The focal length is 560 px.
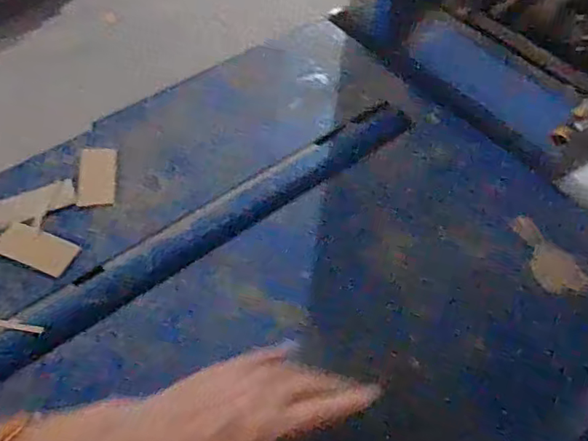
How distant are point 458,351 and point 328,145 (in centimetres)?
26.9

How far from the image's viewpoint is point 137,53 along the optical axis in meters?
2.38

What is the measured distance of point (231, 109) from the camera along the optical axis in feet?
2.15

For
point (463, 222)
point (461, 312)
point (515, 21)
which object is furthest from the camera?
point (515, 21)

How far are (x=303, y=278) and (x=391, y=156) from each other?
181 mm

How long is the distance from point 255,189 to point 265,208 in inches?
1.16

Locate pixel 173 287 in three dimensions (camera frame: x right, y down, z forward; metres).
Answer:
(-0.111, 0.062, 0.511)

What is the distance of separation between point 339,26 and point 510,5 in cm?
23.8

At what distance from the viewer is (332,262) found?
0.53 metres

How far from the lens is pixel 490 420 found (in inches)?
17.48

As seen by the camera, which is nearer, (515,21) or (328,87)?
(328,87)

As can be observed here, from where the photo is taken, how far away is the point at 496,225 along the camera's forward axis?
55.2 centimetres

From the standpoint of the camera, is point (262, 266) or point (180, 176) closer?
point (262, 266)

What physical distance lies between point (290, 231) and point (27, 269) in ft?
0.89

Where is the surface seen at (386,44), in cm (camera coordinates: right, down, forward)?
(11.9, -22.7, 71.4)

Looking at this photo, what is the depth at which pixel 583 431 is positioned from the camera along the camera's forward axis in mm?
436

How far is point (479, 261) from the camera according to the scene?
0.53 m

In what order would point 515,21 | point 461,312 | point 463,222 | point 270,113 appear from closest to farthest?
point 461,312, point 463,222, point 270,113, point 515,21

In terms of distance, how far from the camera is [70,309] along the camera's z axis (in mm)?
488

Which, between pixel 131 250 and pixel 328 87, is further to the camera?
pixel 328 87

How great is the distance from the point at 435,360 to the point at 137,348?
0.25 m

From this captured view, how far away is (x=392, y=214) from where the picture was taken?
21.91 inches

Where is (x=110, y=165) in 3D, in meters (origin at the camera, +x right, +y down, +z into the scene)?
(-0.195, -0.058, 0.590)
